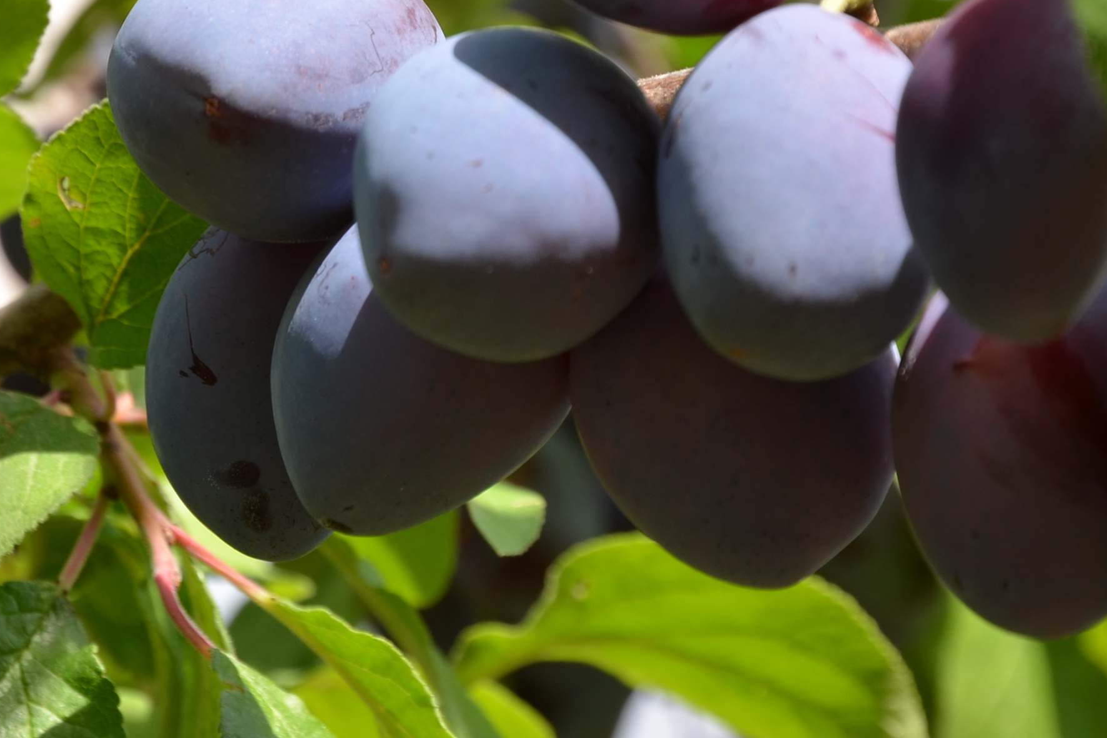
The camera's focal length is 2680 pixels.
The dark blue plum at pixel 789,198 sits 268 mm from the camera.
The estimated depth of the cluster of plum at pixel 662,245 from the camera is 281 mm.
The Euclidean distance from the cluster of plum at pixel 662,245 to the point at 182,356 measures 62 mm.
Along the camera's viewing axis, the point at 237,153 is 295 mm out.
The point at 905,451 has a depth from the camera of 291 mm.
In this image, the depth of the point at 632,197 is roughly 282 mm.
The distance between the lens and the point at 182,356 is 311 mm.
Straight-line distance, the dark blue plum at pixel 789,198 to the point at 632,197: 20 mm.
